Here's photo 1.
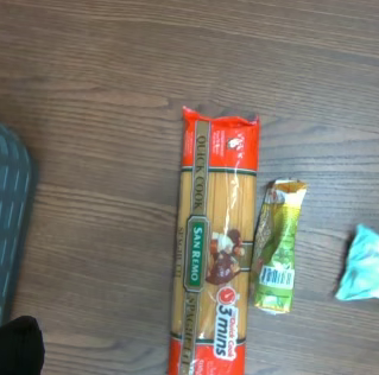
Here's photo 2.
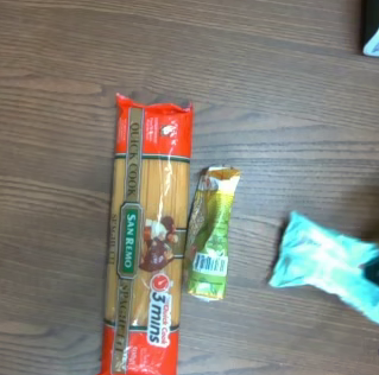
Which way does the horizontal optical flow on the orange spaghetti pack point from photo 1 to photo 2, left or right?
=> left
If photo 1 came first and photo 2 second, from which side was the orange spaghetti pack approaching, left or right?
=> right
